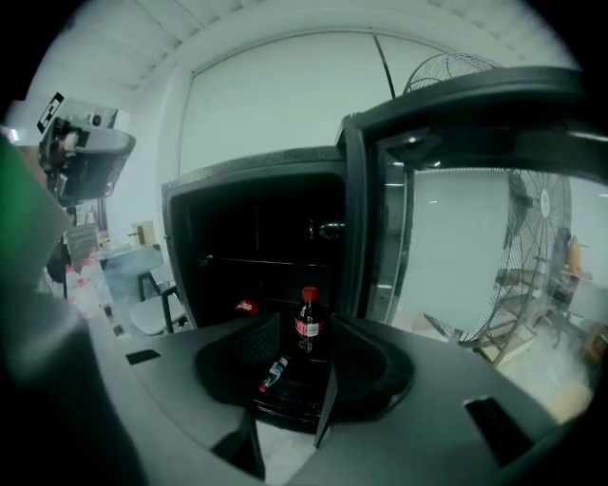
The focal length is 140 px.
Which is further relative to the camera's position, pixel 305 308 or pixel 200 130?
pixel 200 130

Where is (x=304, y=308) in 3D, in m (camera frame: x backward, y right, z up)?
(-0.252, -0.001, -0.121)

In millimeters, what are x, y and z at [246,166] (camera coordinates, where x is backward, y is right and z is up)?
(-161, -74, 97)

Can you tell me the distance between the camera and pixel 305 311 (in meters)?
0.250

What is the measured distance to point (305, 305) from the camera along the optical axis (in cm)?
25.3

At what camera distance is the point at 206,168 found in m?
0.174

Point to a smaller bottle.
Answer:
[274,373]

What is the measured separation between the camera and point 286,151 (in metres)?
0.150

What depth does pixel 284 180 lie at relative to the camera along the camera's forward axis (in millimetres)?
171

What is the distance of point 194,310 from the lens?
0.256 m

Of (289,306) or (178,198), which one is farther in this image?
(289,306)

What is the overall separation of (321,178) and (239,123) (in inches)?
42.84

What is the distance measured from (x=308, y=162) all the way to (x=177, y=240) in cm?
28.1

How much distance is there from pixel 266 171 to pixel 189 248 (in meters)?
0.238

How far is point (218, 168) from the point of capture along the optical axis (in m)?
0.170

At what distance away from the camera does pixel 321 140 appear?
735mm

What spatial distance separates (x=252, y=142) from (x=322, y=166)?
0.945 metres

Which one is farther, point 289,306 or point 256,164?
point 289,306
